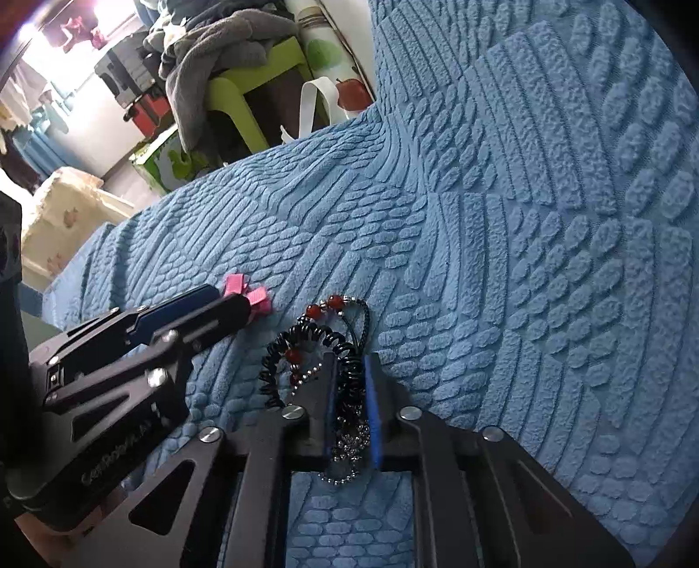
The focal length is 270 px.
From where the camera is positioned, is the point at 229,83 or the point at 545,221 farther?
the point at 229,83

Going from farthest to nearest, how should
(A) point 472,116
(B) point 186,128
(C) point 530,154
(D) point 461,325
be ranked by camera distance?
1. (B) point 186,128
2. (D) point 461,325
3. (A) point 472,116
4. (C) point 530,154

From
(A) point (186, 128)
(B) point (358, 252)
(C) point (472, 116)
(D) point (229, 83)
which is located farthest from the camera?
(A) point (186, 128)

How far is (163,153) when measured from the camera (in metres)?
0.493

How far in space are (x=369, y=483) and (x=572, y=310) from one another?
11.2 centimetres

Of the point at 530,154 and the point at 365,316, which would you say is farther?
the point at 365,316

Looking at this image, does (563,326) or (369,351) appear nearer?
(563,326)

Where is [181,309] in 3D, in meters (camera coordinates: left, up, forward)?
(0.089, -0.010, 0.125)

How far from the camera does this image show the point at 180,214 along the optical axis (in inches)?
8.02

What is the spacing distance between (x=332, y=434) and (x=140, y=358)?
74 mm

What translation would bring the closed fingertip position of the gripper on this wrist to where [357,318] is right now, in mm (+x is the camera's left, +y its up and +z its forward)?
(-4, 23, 9)

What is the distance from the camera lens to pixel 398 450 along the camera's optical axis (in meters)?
0.066

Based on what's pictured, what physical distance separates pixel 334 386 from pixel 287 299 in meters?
0.070

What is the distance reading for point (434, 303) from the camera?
13.5cm

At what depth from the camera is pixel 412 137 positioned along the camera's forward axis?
0.451 feet

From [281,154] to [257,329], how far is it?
155 millimetres

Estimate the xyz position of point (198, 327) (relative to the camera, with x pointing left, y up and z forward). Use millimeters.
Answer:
(66, -16, 105)

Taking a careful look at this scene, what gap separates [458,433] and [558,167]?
88 millimetres

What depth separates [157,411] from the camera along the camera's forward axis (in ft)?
0.201

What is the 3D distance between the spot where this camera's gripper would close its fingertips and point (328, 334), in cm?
1.9

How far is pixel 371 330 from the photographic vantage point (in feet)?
0.444

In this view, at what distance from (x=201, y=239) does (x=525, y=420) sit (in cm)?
23.5

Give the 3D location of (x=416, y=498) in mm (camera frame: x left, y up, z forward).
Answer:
(-17, -50, 49)

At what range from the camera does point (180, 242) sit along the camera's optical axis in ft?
0.623

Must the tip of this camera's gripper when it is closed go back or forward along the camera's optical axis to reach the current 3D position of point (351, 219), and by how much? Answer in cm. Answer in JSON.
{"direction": "forward", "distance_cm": 3.8}

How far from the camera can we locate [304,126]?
383mm

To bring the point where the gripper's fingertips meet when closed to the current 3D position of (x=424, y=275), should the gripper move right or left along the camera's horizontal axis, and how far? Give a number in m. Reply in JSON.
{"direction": "right", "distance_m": 0.041}
